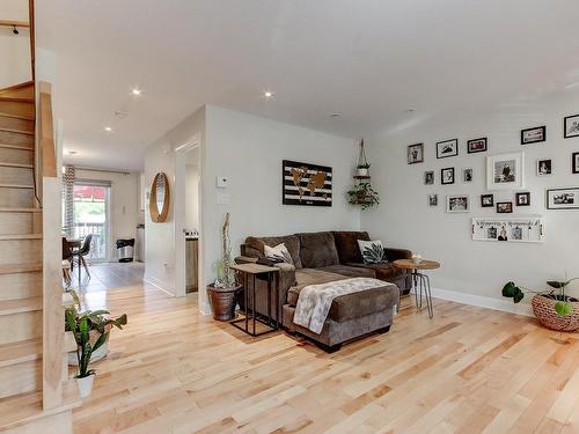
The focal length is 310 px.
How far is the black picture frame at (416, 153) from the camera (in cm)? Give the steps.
Edges: (415, 143), (415, 163)
Physical size ≈ 29.1 cm
Size in pixels = 163 − 143 = 20 px
Depth = focal length × physical size / size in pixels = 310 × 29.1 / 20 = 451.1 cm
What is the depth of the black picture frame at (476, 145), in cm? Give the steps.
Edges: (466, 147), (487, 143)
Physical size ≈ 25.7 cm
Size in pixels = √((487 − 466)² + (147 − 143)²) = 21 px
Depth = focal length × physical size / size in pixels = 310 × 25.7 / 21 = 379.4 cm
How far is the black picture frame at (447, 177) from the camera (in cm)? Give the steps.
Edges: (447, 167), (447, 184)
Physical size ≈ 22.4 cm
Size in pixels = 184 − 167 = 17 px
Depth = focal length × physical size / size in pixels = 310 × 22.4 / 17 = 408.5 cm
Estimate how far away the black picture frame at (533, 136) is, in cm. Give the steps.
Edges: (520, 137), (546, 133)
Physical size ≈ 27.9 cm
Size in pixels = √((546 − 520)² + (137 − 133)²) = 26 px
Depth = focal length × physical size / size in pixels = 310 × 27.9 / 26 = 332.7 cm
